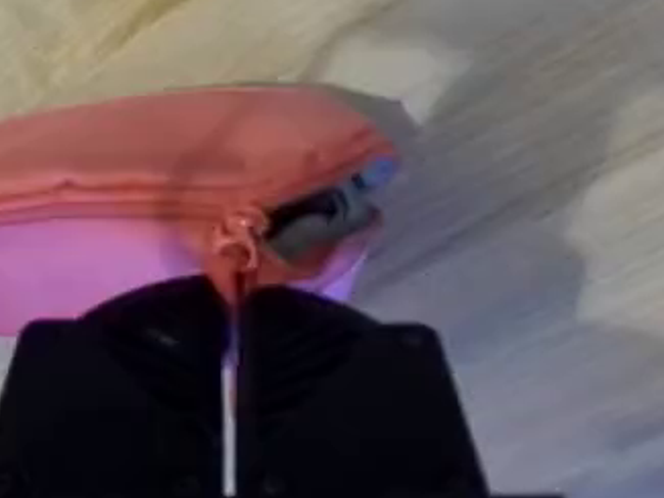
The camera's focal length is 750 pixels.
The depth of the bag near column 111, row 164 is 0.218 metres.
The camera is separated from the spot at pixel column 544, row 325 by 0.290 metres.
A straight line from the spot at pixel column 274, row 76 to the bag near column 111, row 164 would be 0.094 metres long.
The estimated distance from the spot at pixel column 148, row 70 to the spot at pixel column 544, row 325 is 0.182 metres.
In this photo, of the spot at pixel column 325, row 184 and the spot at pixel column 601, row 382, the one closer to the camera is the spot at pixel column 325, row 184.
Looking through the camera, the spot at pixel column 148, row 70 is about 0.296 metres away.
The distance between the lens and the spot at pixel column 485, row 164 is 0.284 metres.
